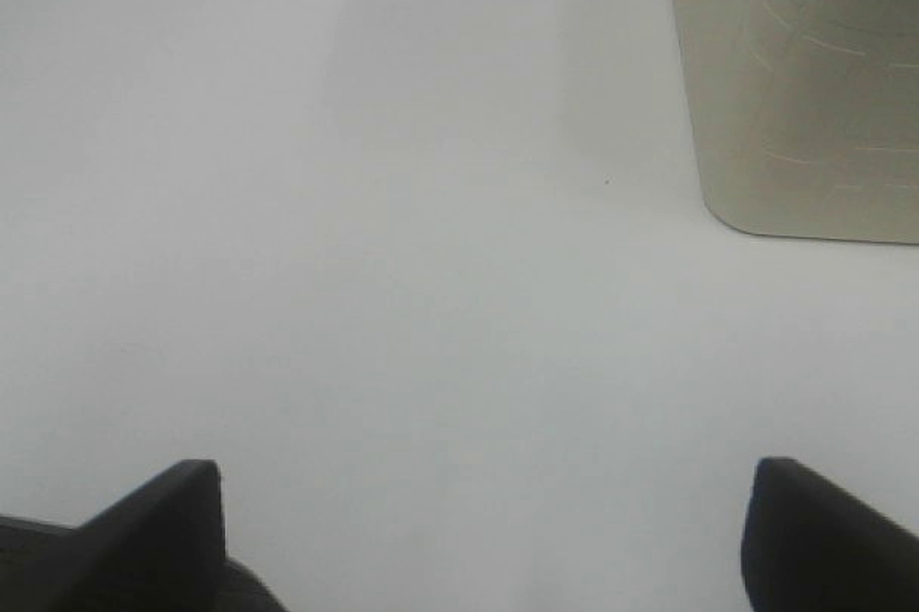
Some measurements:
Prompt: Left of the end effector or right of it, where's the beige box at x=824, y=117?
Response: That's right.

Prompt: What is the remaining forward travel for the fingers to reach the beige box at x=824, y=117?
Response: It's 0.255 m.

